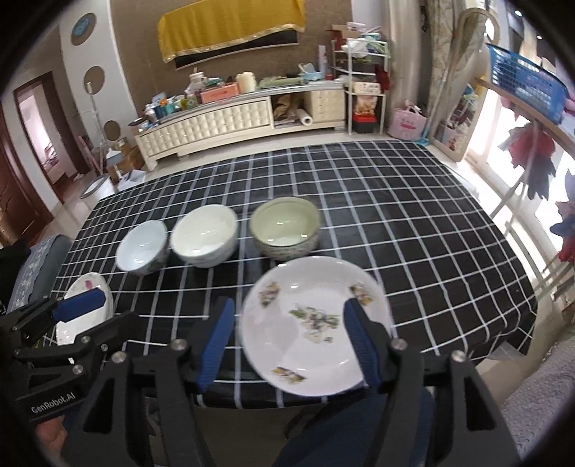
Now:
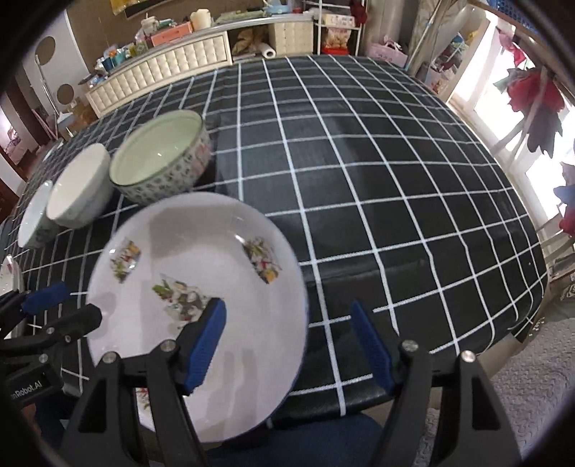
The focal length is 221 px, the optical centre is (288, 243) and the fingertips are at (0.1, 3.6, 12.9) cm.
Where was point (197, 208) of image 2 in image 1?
[323, 265]
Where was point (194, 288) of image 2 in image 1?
[320, 310]
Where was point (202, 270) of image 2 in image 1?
[322, 300]
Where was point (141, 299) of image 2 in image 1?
[280, 319]
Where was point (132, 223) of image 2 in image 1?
[275, 271]
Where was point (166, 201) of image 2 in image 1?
[300, 260]
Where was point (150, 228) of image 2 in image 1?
[289, 274]
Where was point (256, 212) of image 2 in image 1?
[359, 269]
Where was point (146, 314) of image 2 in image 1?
[285, 328]
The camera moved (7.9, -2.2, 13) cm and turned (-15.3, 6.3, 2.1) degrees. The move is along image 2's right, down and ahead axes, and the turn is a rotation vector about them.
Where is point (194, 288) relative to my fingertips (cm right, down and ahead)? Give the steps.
Match in image 1: (320, 310)
Lens distortion: too large to triangulate
Depth by eye ~ 14.7 cm
Right of the camera ~ -6.8 cm
Down from the camera ~ 3.2 cm
Offset = (right, down, depth) - fingertips = (-6.8, 3.2, 14.7) - (0.1, 3.6, 12.9) = (-6.9, -0.4, 1.8) cm
Is that point where the fingertips would close? no
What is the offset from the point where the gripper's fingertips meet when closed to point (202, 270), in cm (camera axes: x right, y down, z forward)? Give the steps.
Match in image 1: (322, 300)
Lens distortion: too large to triangulate
Depth by eye ~ 15.3 cm
Right of the camera ~ -6.4 cm
Down from the camera ~ 2.0 cm
Offset = (right, down, depth) - fingertips = (-6.4, 2.0, 15.3) - (0.1, 3.6, 12.9) = (-6.5, -1.6, 2.4) cm
Is that point where the fingertips would close? no
